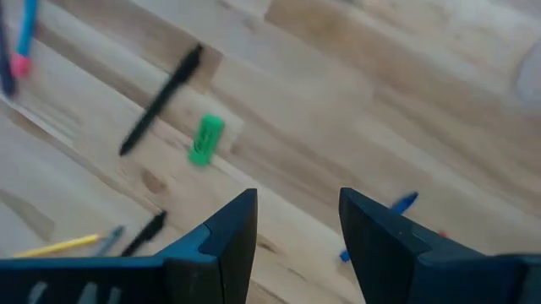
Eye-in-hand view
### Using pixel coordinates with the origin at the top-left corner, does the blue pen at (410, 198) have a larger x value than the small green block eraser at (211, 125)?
yes

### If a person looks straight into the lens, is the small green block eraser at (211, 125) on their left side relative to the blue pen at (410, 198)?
no

